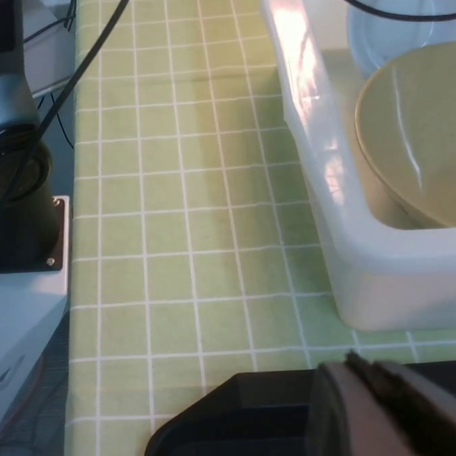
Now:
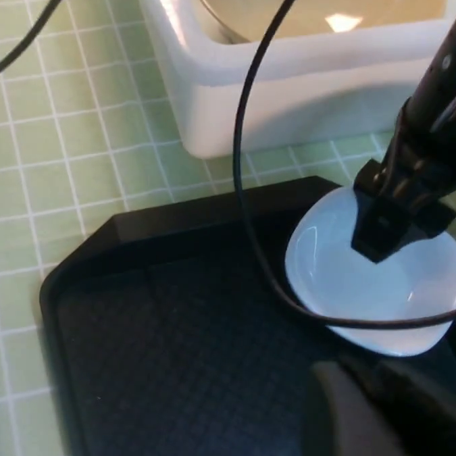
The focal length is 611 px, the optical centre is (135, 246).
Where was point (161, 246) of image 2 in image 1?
[287, 418]
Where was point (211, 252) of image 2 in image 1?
hidden
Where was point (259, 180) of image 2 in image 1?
[416, 353]
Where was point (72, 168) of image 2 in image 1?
[200, 311]
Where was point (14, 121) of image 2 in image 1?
[148, 255]
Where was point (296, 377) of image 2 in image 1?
out of view
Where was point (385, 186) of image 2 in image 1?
moved
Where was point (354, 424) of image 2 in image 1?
on the gripper
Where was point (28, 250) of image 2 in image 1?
[142, 395]
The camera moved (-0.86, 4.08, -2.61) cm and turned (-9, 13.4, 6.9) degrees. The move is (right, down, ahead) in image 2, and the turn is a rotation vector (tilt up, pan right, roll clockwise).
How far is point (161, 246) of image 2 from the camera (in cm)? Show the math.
Match in image 1: (287, 418)
Lens distortion: small
With the camera's turn undone = (287, 418) rotated by (9, -13.4, -6.9) degrees = (152, 304)
Parallax in y = 304 - 246 = 58 px
Pixels from centre = 304 - 246 = 58 px
Depth = (focal length × move down - pixels from centre × move ahead) / parallax = (611 × 4.08 - 58 × (-2.61)) / 58 = (2492.88 - (-151.38)) / 58 = 2644.26 / 58 = 45.6 cm
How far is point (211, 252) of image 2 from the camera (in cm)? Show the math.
Match in image 1: hidden, so can't triangulate
Depth by eye ≈ 47.5 cm
